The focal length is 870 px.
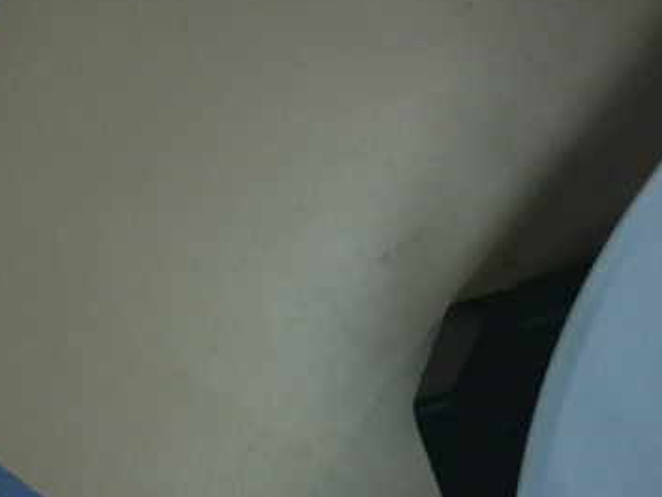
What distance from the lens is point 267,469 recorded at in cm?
24.6

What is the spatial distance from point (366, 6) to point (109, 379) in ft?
0.41

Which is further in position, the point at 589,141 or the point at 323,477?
the point at 323,477

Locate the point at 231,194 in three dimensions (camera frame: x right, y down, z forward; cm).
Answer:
(-2.6, -1.4, 23.4)

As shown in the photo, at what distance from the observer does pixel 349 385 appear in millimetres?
237

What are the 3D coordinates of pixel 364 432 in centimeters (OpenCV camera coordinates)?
(0.9, 5.1, 23.8)

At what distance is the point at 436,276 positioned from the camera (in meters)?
0.23

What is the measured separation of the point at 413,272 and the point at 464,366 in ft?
0.21

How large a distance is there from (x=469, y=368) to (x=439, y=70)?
0.280 feet

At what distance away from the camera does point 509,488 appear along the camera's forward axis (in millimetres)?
154

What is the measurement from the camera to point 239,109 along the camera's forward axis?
22.9cm

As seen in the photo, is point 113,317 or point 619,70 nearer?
point 619,70

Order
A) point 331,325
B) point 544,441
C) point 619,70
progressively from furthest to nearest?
1. point 331,325
2. point 619,70
3. point 544,441

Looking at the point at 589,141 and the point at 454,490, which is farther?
the point at 589,141

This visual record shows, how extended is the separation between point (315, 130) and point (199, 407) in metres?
0.09

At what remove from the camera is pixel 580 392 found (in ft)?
0.50

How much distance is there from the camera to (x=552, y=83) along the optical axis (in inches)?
8.35

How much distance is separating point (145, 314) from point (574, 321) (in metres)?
0.14

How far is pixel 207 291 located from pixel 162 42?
66 millimetres

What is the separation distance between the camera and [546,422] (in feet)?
0.47

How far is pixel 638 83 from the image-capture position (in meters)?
0.21

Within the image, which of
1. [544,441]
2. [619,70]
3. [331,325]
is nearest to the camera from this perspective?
[544,441]

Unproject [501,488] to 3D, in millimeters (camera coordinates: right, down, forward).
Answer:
(31, 44, 155)
